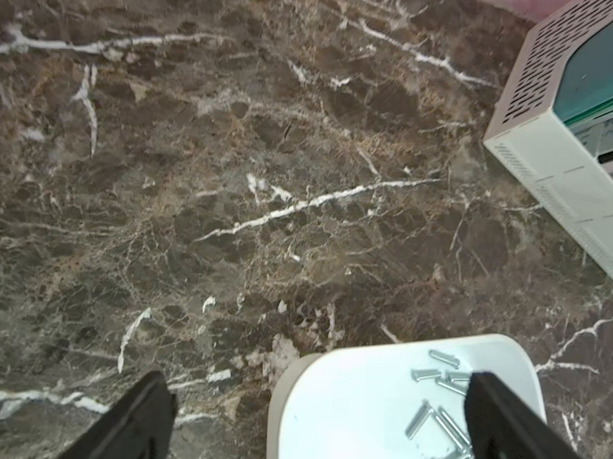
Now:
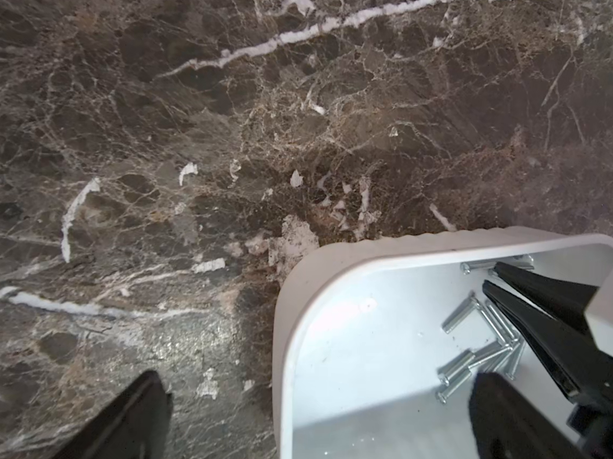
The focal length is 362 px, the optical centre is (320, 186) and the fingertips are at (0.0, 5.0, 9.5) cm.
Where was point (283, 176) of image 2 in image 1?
[272, 305]
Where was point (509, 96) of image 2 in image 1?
[425, 244]
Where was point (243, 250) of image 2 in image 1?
[244, 362]
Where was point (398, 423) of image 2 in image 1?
out of view
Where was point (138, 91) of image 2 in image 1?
[182, 250]
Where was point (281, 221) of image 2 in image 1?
[271, 339]
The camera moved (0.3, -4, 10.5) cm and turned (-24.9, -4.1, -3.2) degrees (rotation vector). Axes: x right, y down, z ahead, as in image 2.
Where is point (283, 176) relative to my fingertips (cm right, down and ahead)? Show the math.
In image 1: (272, 305)
Lens distortion: small, but non-square pixels can throw off triangulation
Estimated depth ≈ 21.2 cm
Right of the camera = (x − centre x) × depth / focal length = (283 − 320) × 21.2 / 362 = -2.2 cm
Down from the camera = (y − centre y) × depth / focal length = (176 − 186) × 21.2 / 362 = -0.6 cm
Offset = (right, down, depth) − fingertips = (-2.2, -0.6, 21.2) − (0.0, 5.0, 9.5) = (-2.2, -5.6, 11.7) cm
Between the fingers? no
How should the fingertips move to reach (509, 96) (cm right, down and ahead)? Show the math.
In image 1: (425, 244)
Lens distortion: small
Corrected for the turn = (425, 244) rotated by (24.9, 4.1, 3.2) degrees = (458, 90)
Shift in x = 458 − 509 = -51 px
Pixels from centre = 458 − 320 = 138 px
Depth = (focal length × move right − pixels from centre × move ahead) / shift = (362 × 0.3 − 138 × 10.5) / (-51) = (108.6 − 1449) / (-51) = -1340.4 / (-51) = 26.3 cm
Right of the camera ≈ 13.8 cm
Down from the camera ≈ -6.1 cm
Offset = (right, down, depth) − fingertips = (13.8, -6.1, 26.3) − (0.0, 5.0, 9.5) = (13.8, -11.1, 16.8) cm
Between the fingers? no
